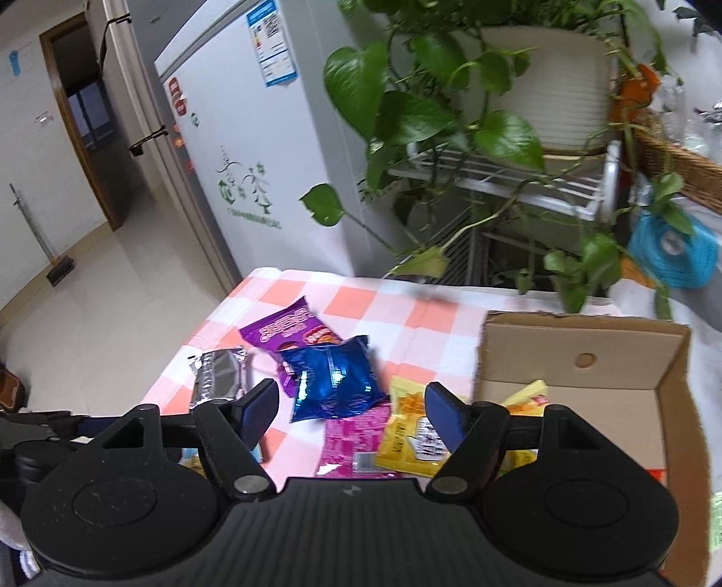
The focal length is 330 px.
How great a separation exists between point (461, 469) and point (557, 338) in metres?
0.217

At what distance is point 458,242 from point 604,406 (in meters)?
0.491

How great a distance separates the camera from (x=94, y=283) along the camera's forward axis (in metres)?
1.516

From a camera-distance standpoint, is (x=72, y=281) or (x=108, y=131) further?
(x=108, y=131)

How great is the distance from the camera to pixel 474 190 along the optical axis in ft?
0.961

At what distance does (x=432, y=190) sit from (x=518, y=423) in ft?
0.907

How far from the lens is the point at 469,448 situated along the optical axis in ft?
0.230

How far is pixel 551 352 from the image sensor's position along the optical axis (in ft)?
0.777

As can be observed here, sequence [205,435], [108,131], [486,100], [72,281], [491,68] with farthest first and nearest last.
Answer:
[108,131] → [72,281] → [486,100] → [491,68] → [205,435]

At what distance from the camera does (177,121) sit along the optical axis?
23.96 inches

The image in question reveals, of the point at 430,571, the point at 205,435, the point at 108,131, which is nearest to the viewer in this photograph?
the point at 430,571

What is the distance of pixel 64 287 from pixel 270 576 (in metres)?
2.523

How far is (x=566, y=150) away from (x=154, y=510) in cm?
36.1

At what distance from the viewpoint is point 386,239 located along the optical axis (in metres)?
0.493

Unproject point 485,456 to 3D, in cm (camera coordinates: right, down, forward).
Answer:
(3.0, 3.3, 6.6)

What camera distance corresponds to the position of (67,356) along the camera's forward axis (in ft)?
3.381

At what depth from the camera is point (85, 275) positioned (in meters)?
1.671

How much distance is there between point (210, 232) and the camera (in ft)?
2.787

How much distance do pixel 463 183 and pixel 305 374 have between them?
0.230 m

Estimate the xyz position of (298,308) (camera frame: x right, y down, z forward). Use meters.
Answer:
(-0.062, 0.000, 0.394)

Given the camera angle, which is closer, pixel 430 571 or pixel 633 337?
pixel 430 571

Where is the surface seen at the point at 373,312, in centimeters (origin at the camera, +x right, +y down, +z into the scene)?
(2.8, 0.4, 41.1)

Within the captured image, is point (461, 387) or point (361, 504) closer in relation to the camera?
point (361, 504)
